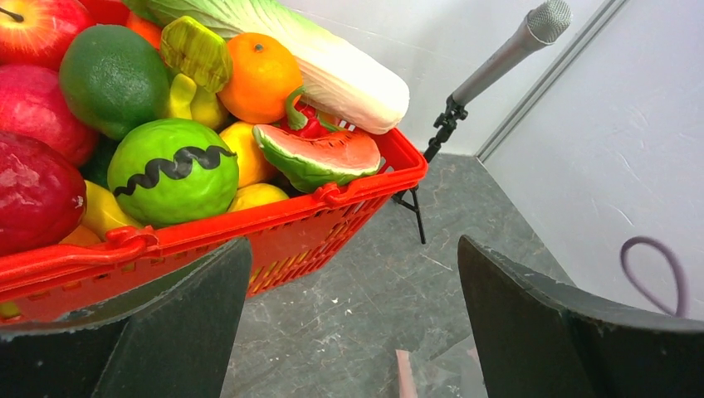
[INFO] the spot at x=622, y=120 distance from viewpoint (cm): 76.5
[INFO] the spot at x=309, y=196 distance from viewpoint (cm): 29.7
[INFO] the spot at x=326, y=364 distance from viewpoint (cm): 45.0
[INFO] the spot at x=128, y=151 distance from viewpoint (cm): 22.0
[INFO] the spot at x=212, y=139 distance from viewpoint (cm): 24.4
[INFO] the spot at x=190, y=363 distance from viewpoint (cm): 9.4
